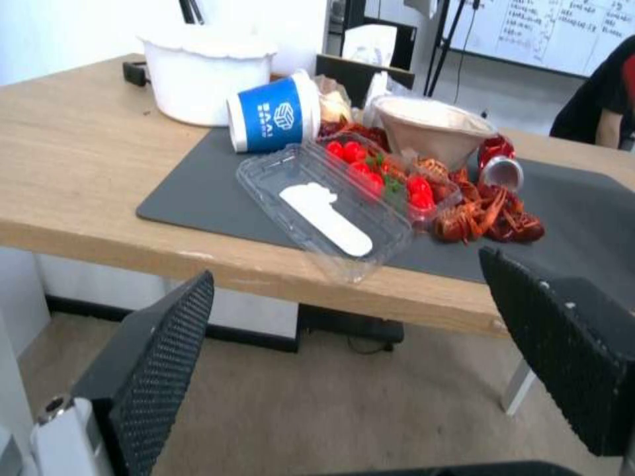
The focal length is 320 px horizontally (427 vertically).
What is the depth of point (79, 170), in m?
0.342
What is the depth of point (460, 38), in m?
2.364
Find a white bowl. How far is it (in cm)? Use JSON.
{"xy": [204, 73], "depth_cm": 45.0}
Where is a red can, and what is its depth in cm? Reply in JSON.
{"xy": [500, 164], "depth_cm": 42.4}
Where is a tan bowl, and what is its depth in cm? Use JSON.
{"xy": [432, 128], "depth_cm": 43.3}
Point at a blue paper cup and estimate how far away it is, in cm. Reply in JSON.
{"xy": [272, 113], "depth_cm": 42.2}
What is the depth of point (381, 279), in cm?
28.6
